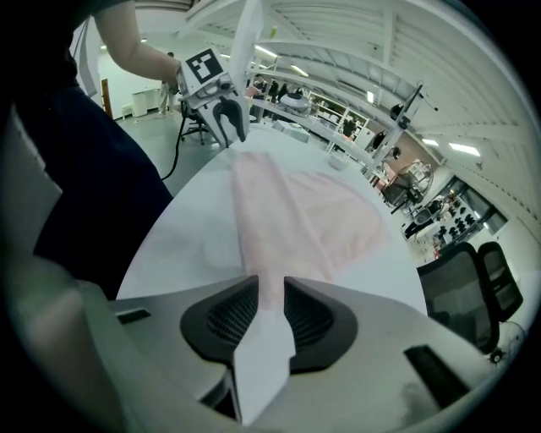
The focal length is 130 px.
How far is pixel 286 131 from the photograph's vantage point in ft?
7.326

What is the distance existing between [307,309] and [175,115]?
14.393 feet

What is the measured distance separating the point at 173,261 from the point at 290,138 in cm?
68.9

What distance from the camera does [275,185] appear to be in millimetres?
295

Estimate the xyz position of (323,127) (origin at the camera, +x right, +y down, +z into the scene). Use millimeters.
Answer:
(656, -1043, 1342)

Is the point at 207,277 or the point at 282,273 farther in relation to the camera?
the point at 282,273

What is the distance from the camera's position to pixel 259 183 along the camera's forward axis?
11.17 inches

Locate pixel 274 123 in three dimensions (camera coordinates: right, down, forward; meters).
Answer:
(0.090, -1.984, 2.523)

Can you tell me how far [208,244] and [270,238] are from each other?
0.095 m

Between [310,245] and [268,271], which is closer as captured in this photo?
[268,271]

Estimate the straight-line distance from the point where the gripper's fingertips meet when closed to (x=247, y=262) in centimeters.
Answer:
7.1

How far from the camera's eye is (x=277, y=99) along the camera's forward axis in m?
1.640

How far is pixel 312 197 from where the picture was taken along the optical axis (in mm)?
305

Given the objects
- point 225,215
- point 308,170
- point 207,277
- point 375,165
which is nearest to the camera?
point 207,277

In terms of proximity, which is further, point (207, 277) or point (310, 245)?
point (310, 245)

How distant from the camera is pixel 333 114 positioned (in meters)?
4.342

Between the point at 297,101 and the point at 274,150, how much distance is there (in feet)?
4.266

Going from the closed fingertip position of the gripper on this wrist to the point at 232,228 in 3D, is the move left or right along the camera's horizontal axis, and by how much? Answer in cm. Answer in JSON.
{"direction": "left", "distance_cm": 5.4}

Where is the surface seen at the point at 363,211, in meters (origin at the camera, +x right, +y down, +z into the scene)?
(0.292, -0.002, 0.346)

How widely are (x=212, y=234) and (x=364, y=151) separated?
1847 mm

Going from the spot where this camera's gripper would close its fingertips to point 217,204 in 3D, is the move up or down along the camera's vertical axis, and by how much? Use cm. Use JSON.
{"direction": "up", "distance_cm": 6.6}

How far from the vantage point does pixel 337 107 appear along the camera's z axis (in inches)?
164.10

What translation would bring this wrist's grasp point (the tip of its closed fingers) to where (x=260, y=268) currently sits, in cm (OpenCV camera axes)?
(-0.6, 2.6, 6.2)

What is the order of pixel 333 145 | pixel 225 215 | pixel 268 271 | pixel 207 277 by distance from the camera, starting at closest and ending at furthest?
pixel 207 277, pixel 268 271, pixel 225 215, pixel 333 145

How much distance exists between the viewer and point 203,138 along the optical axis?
183.1 centimetres

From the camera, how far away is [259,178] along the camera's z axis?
299mm

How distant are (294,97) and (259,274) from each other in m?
1.754
